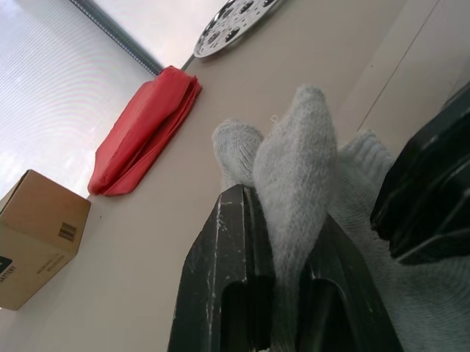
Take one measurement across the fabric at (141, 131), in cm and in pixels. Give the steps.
True span: about 21.1 cm
Endpoints: (98, 194), (183, 73)
Apparent span = sqrt((183 - 98)^2 + (194 - 73)^2) = 148 px
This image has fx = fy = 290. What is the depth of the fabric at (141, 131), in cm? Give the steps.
Distance = focal length * true span / apparent span = 290 * 21.1 / 148 = 41.3 cm
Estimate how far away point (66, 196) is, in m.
0.429
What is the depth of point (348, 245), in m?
0.061
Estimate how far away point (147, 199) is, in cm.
36.2
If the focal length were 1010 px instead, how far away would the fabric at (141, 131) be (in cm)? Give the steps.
Distance = focal length * true span / apparent span = 1010 * 21.1 / 148 = 144.0 cm
